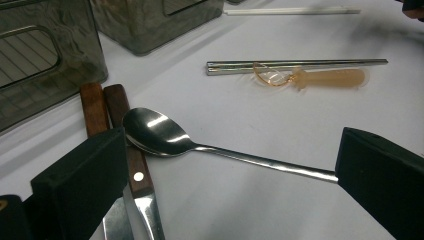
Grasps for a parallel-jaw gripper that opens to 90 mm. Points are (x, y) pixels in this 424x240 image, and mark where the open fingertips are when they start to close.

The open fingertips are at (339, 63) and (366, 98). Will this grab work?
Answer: Yes

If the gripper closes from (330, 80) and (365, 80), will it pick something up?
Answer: No

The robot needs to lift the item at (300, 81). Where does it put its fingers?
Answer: [[339, 66], [356, 96]]

